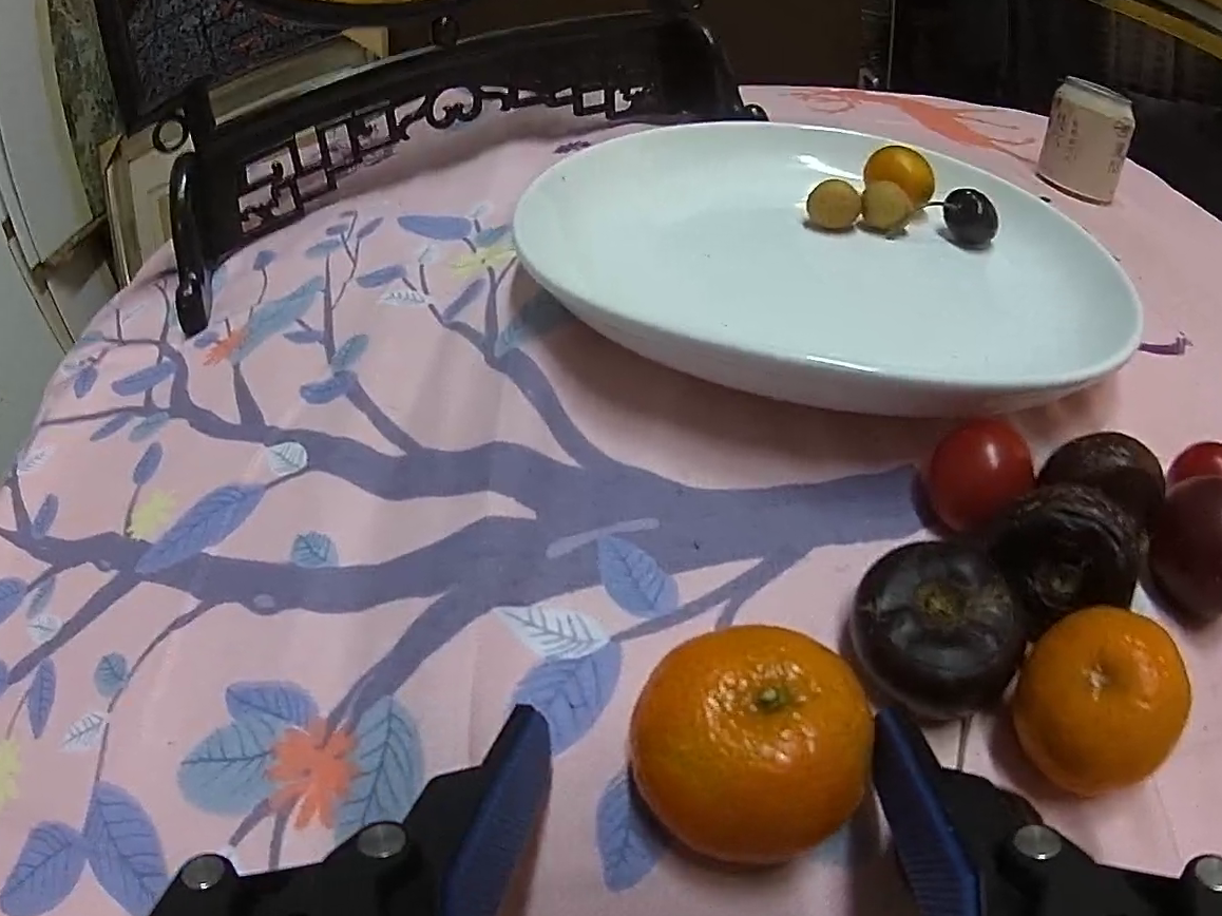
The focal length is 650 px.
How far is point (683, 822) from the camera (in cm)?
10.4
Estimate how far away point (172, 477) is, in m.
0.18
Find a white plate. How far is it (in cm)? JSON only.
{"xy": [673, 237], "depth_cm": 26.2}
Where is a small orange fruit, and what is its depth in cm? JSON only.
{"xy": [749, 728], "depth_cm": 10.3}
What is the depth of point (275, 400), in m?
0.21
